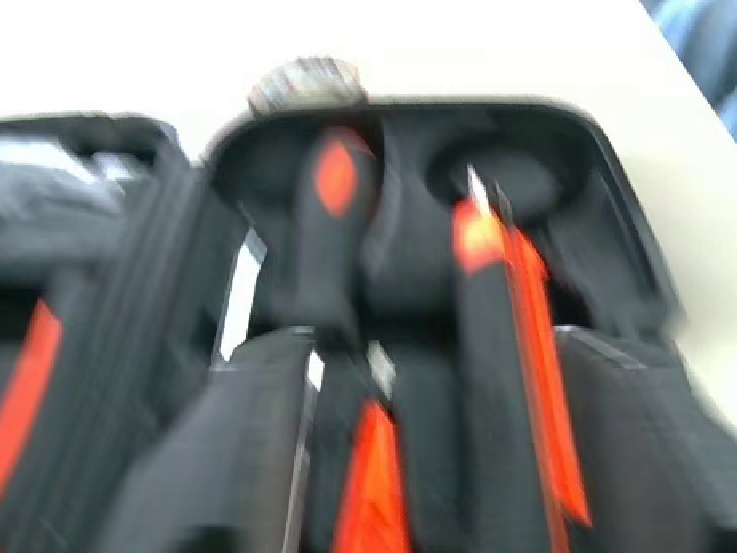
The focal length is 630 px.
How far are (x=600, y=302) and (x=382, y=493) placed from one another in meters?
0.08

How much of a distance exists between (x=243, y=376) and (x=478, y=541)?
2.40 inches

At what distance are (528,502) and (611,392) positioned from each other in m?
0.05

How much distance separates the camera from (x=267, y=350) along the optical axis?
9.6 centimetres

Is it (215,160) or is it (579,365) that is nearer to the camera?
(579,365)

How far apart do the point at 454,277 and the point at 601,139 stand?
0.248ft

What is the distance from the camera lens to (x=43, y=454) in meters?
0.14

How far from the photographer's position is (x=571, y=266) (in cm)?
17.6

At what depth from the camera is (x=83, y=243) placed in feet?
0.63

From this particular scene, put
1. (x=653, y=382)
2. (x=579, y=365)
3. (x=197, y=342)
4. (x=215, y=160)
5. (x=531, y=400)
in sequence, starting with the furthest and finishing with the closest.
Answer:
(x=215, y=160) → (x=197, y=342) → (x=531, y=400) → (x=579, y=365) → (x=653, y=382)

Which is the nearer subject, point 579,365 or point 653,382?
point 653,382

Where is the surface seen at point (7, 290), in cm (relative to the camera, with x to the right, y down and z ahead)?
(-10.6, 0.4, 18.7)

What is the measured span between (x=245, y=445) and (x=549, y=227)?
0.470 ft

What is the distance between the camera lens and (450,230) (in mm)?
186

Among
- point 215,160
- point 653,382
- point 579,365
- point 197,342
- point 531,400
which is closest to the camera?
point 653,382

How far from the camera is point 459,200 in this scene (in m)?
0.20

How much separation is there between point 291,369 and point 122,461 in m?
0.07

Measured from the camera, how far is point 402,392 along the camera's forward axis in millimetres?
151

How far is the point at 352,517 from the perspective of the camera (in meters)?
0.13

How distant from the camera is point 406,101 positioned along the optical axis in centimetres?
22.9

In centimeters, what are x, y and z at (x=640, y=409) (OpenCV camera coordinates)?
(3.1, 1.5, 7.0)

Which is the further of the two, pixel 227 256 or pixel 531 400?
pixel 227 256

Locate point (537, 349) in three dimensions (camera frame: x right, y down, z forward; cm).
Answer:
(3.8, 1.6, 14.0)
